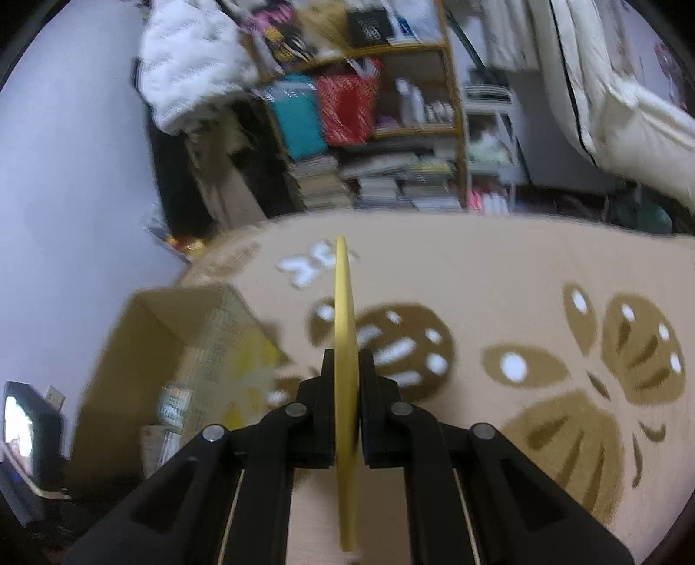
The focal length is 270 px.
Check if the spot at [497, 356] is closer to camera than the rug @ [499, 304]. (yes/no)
Yes
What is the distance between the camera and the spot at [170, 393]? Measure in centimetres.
Around 22.0 centimetres.
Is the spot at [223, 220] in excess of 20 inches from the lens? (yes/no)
Yes
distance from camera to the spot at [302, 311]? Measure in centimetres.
Looks like 30.2 centimetres.
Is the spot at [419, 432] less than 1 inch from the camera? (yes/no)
No
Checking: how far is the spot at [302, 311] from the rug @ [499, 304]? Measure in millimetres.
~218 millimetres
